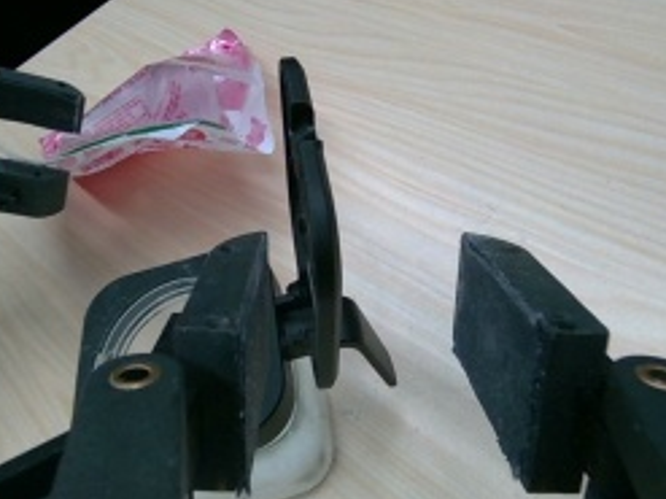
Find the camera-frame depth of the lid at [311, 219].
The lid at [311, 219] sits 11 cm from the camera.
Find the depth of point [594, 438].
Point [594, 438] sits 7 cm from the camera.
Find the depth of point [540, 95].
Point [540, 95] sits 34 cm from the camera.
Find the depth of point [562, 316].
Point [562, 316] sits 7 cm from the camera.
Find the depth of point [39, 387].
Point [39, 387] sits 30 cm from the camera.
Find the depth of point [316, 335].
Point [316, 335] sits 14 cm from the camera.
